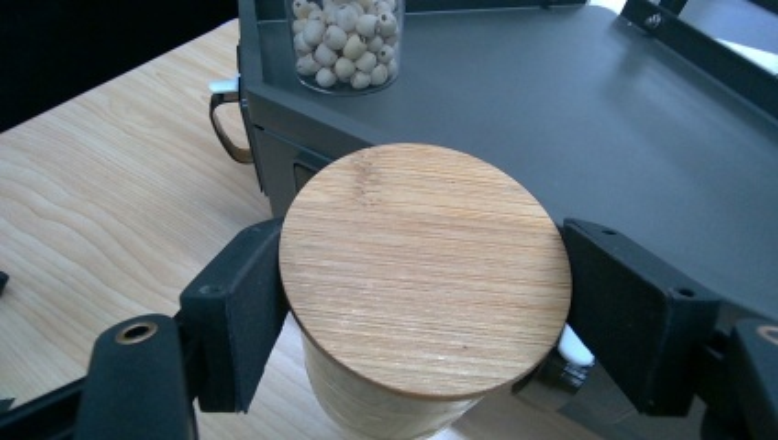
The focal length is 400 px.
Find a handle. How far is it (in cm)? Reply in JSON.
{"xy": [224, 96], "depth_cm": 25.3}
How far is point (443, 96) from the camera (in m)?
0.232
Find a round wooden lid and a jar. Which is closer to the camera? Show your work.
Round wooden lid: pixel (424, 270), depth ≈ 8.5 cm
Jar: pixel (344, 32), depth ≈ 19.9 cm
Comparison: 8.5 < 19.9
Closer to the camera: round wooden lid
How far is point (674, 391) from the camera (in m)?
0.069
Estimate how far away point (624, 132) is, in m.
0.218
